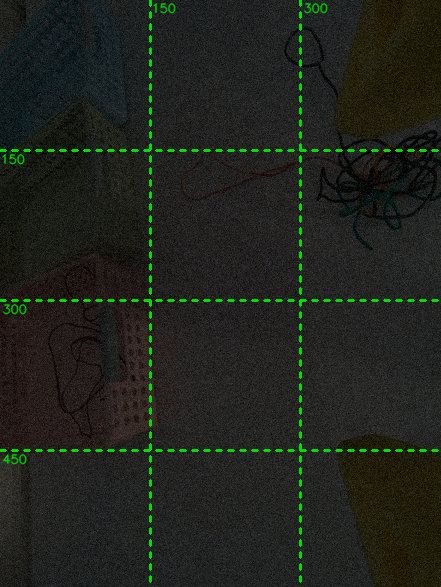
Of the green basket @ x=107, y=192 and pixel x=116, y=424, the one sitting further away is the green basket @ x=107, y=192.
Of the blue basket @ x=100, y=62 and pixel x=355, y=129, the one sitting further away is the blue basket @ x=100, y=62.
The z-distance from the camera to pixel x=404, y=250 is 31 centimetres.
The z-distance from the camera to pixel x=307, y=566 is 32 centimetres.
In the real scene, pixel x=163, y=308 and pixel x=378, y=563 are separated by 39 centimetres, point to point.
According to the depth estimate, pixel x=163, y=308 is 45 centimetres from the camera.
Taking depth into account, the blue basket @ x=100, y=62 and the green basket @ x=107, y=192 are 21 centimetres apart.
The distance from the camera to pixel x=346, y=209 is 32 centimetres.
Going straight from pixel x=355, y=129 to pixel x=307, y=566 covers 37 centimetres.
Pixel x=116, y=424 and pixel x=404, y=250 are 32 centimetres apart.
